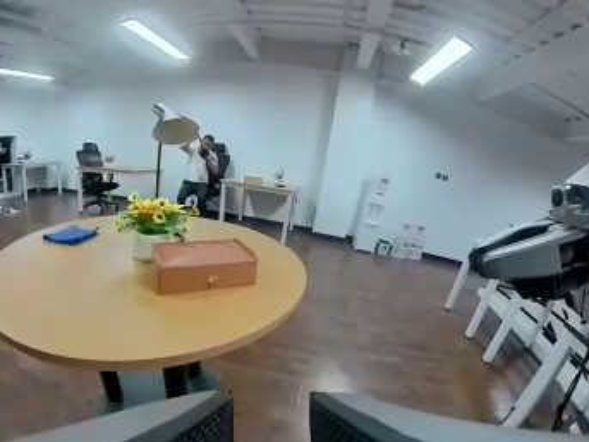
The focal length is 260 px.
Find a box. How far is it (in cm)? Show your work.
Location: (205, 267)
Opposite edges: (155, 269), (256, 260)
Span in the image = sqrt((256 - 155)**2 + (269 - 260)**2) = 101 px
Actual span ~ 22.7 cm
Distance = focal length * actual span / span in the image = 260 * 22.7 / 101 = 58.4 cm
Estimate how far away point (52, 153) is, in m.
3.971
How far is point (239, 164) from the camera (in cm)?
373.8
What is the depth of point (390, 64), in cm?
297.8
